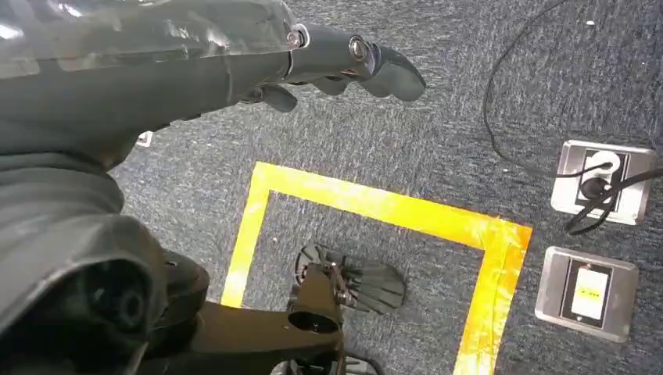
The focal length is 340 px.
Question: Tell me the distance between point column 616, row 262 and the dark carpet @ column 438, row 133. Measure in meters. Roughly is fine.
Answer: 0.34 m

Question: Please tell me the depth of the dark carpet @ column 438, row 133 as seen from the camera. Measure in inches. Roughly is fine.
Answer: 25 in

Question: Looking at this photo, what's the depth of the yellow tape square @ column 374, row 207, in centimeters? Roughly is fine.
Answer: 67 cm

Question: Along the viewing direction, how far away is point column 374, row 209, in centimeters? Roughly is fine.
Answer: 67 cm

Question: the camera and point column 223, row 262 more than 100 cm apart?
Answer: No

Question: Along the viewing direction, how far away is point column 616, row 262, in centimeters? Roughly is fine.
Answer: 50 cm

